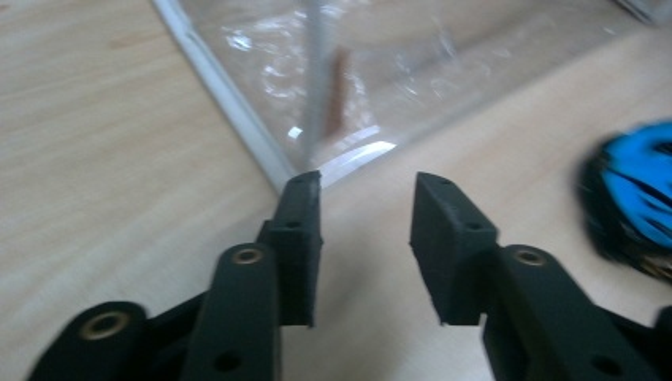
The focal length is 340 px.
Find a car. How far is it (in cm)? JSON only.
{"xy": [639, 194], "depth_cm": 13.1}
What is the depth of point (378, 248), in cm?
13.2
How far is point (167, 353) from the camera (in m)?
0.06
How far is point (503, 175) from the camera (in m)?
0.15
